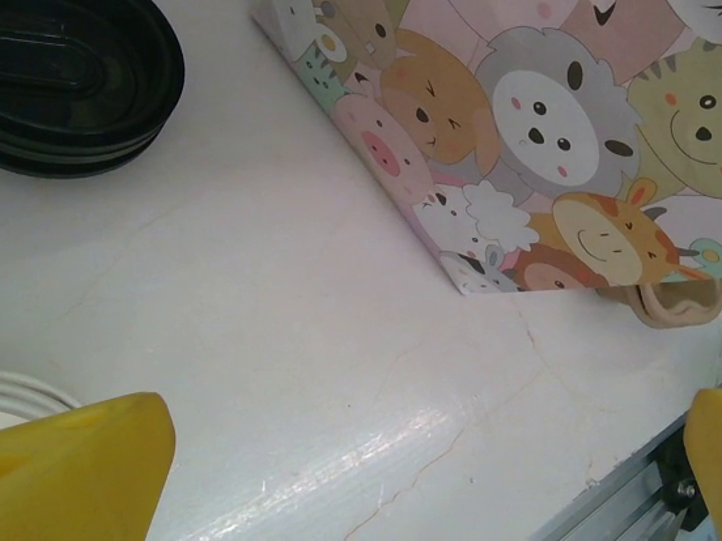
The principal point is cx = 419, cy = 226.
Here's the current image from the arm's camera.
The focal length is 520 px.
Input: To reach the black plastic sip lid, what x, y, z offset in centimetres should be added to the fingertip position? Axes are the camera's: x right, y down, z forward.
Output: (-14.1, -10.7, 12.3)
